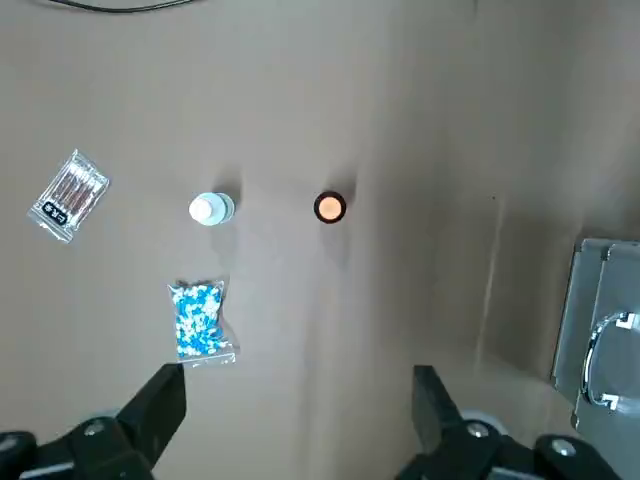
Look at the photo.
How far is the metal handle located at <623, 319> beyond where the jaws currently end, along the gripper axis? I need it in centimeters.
27
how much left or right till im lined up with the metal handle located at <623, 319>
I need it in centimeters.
34 to the right
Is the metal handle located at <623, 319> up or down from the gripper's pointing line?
down
